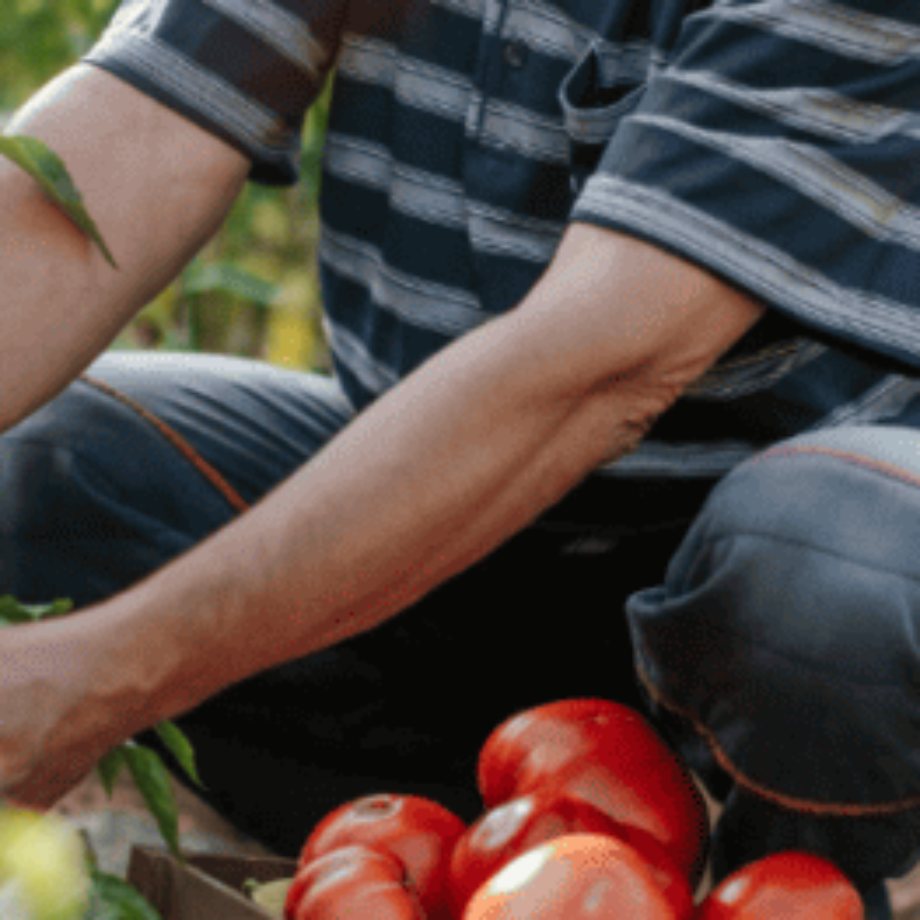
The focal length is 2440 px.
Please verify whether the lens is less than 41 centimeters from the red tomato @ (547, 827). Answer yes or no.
no
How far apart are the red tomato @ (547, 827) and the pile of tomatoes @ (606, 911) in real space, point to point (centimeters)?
roughly 10.4 centimeters
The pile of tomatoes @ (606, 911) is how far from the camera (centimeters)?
roughly 86.6 centimeters
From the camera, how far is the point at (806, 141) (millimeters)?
roughly 994 millimeters
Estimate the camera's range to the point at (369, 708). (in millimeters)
roughly 1285 millimeters
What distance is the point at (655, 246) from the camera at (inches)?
roughly 38.2 inches
